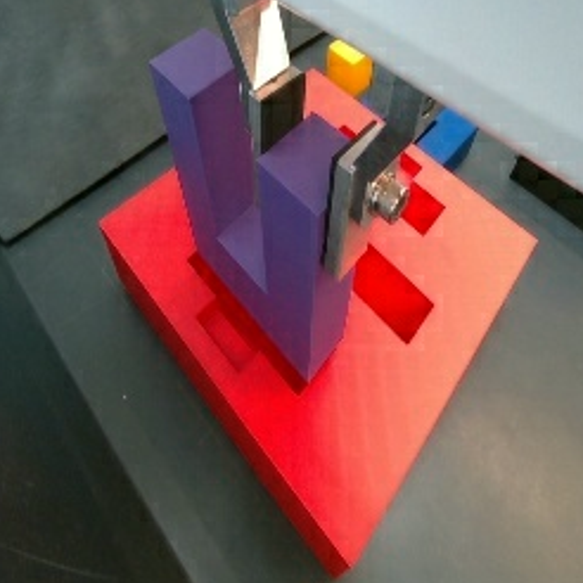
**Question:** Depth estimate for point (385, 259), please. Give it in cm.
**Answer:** around 26 centimetres

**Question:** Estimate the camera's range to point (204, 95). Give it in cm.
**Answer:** around 16 centimetres

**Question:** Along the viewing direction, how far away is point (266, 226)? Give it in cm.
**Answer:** around 15 centimetres

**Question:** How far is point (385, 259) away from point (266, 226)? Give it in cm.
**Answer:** around 14 centimetres

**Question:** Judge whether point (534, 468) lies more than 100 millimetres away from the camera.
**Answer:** yes

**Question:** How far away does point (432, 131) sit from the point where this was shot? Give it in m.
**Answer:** around 0.37 metres

